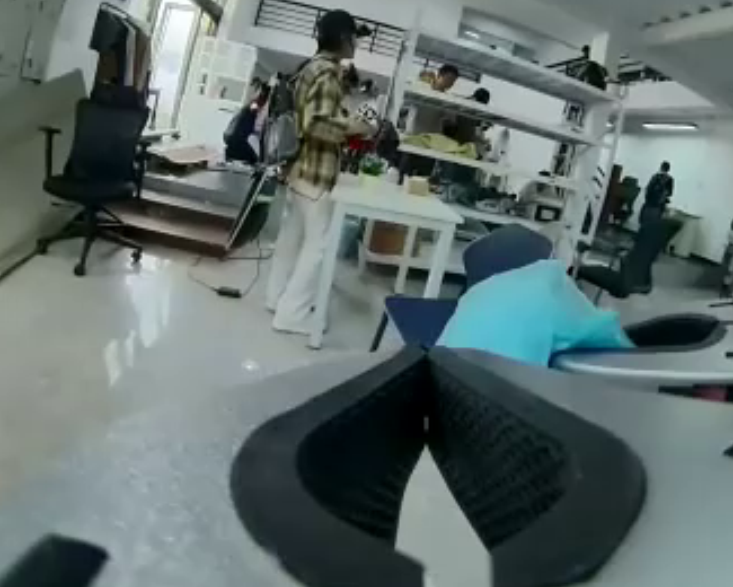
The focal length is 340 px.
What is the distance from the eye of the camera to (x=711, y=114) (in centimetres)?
321.4

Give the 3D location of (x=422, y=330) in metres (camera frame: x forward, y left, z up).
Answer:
(1.232, -0.195, -0.135)

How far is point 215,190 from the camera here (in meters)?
2.81

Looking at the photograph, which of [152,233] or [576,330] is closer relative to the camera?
[576,330]

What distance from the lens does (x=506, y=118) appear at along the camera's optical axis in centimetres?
217.0

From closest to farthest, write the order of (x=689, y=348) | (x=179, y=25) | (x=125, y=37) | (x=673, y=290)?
(x=689, y=348)
(x=125, y=37)
(x=673, y=290)
(x=179, y=25)

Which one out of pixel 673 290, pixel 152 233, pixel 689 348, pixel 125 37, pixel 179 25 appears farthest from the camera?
pixel 179 25

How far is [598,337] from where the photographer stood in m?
0.16

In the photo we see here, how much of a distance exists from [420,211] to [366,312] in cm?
82.9

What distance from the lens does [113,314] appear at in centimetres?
154.2

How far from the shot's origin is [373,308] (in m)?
2.20

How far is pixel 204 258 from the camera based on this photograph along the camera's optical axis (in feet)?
7.49

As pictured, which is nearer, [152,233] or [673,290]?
[152,233]

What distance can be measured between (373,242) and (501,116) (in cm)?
137.1

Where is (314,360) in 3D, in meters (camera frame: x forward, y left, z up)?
(1.646, 0.237, -0.308)

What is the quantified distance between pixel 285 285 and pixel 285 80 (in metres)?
1.08

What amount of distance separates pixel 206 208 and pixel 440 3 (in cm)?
739.4

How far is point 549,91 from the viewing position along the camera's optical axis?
2478 millimetres

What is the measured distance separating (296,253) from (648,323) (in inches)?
70.15

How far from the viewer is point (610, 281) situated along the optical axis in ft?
6.65

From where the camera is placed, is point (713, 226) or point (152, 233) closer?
point (152, 233)

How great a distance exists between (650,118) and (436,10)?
5.42 metres

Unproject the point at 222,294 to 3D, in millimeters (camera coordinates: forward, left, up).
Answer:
(1972, 819, -32)
